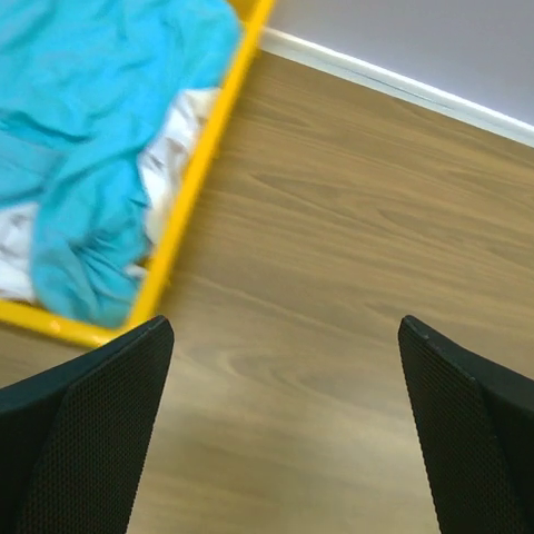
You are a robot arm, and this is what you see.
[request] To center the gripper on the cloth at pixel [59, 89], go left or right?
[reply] left
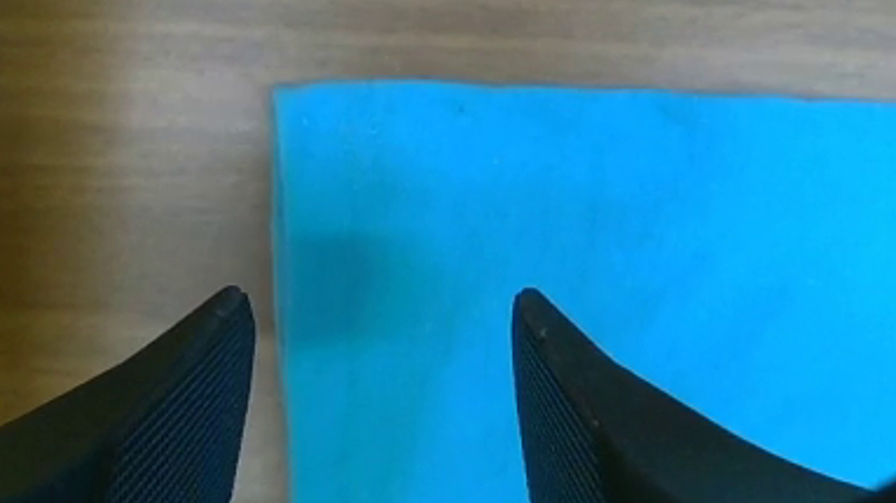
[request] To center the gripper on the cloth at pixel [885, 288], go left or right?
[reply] right
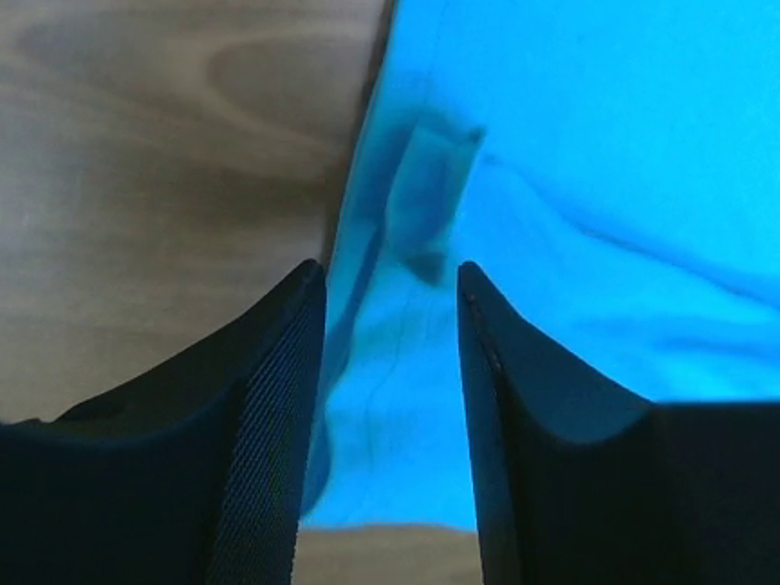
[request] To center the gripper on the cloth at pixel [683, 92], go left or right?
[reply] right
